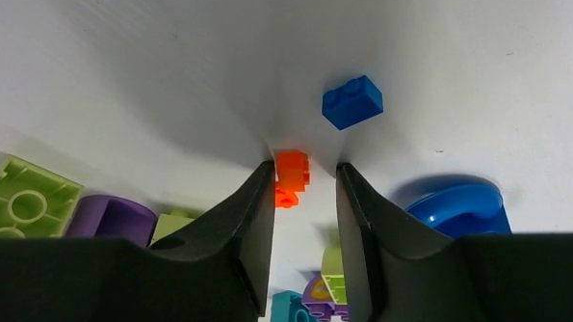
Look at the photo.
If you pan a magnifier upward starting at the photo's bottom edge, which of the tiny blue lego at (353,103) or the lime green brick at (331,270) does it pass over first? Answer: The lime green brick.
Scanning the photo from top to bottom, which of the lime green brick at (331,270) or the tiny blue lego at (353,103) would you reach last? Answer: The lime green brick.
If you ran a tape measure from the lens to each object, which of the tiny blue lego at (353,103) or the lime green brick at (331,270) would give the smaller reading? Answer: The tiny blue lego.
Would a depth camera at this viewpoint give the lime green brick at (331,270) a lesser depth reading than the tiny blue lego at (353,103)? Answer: No.
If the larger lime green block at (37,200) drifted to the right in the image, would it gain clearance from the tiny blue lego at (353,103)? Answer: No.
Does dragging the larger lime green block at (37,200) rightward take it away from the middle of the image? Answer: No.
